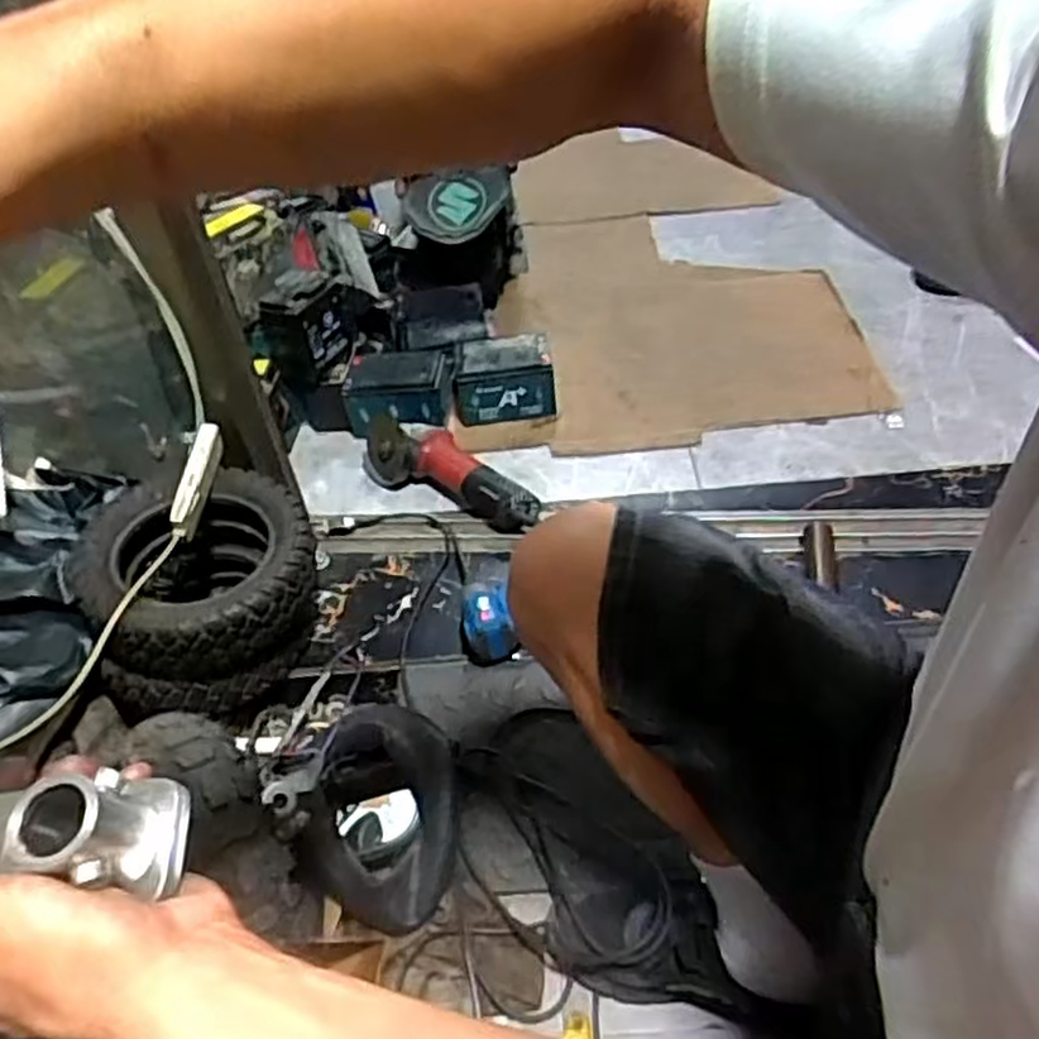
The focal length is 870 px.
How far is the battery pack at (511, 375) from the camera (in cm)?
138.0
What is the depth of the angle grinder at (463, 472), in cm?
124.2
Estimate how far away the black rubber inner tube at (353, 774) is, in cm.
91.9
